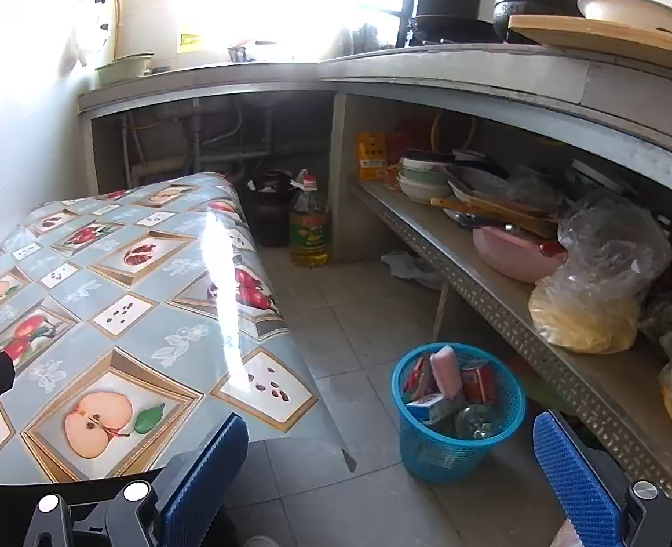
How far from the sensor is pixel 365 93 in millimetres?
895

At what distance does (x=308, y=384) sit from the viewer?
0.29m

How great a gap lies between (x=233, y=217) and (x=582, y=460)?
582mm

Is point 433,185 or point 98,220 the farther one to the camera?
point 433,185

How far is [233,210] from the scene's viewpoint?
62.5cm

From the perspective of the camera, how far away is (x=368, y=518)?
560 millimetres

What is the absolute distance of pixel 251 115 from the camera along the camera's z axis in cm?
148.7

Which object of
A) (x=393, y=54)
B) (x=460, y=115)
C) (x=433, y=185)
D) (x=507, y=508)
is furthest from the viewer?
(x=460, y=115)

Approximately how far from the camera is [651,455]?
0.27 metres

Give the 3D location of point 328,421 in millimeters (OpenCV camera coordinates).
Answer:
(-8, 111, 252)

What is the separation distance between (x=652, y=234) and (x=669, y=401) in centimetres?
25.1

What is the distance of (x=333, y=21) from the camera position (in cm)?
147.6

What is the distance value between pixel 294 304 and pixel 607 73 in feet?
3.50

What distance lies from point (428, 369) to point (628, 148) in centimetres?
51.0

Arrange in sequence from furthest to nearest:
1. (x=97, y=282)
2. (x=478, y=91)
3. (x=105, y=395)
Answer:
(x=478, y=91)
(x=97, y=282)
(x=105, y=395)

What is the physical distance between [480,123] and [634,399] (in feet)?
3.77

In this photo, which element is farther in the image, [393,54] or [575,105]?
[393,54]

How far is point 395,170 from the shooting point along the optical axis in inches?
45.45

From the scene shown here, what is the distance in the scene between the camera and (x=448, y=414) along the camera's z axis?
574 mm

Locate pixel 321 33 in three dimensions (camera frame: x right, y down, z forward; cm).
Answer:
(-12.3, -120.7, 150.2)

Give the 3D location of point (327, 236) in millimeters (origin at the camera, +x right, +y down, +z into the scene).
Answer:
(-36, -139, 1359)

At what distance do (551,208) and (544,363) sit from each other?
0.44 m

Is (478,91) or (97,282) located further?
(478,91)
